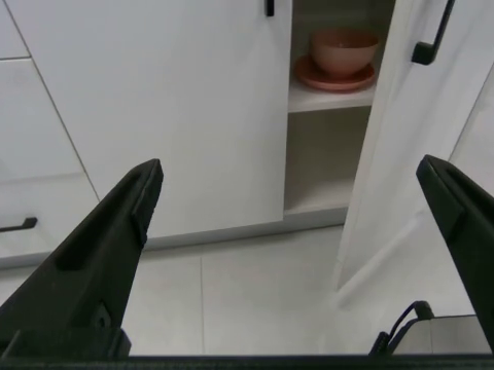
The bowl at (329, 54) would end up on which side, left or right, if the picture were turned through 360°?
Right.
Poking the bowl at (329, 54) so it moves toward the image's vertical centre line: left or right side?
Right.
